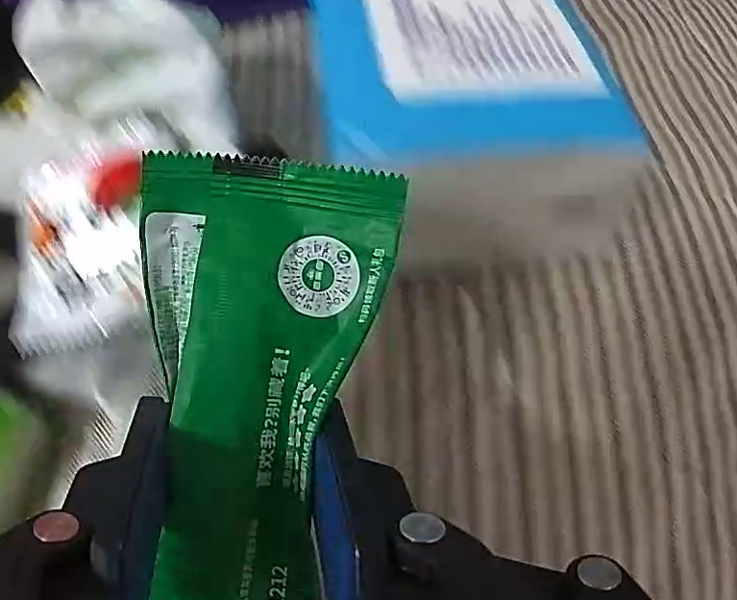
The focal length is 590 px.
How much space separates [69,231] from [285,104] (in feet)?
0.364

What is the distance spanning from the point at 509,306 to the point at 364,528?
126mm

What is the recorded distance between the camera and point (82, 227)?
0.168 m

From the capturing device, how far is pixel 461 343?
7.47 inches

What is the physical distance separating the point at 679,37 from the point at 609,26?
43 millimetres

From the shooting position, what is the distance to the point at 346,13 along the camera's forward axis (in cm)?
17.5

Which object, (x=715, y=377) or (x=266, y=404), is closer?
(x=266, y=404)

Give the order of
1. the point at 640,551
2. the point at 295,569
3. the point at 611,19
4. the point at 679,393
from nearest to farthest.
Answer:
the point at 295,569
the point at 640,551
the point at 679,393
the point at 611,19

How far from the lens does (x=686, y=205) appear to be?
0.212 meters

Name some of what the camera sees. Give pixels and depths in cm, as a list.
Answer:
- green sachet [266,371]: 10.8 cm
- blue carton [468,44]: 16.6 cm

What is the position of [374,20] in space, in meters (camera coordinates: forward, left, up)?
(0.173, -0.005, 0.087)

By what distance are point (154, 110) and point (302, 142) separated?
0.069 m

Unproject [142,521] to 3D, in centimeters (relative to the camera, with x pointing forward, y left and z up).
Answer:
(8.3, 3.3, -3.5)

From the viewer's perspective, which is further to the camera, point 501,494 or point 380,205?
point 501,494

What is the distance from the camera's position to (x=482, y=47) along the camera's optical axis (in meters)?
0.165

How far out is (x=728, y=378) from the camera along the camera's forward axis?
18.2 centimetres

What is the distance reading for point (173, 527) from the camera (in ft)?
0.340

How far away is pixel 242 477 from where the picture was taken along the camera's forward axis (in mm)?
106
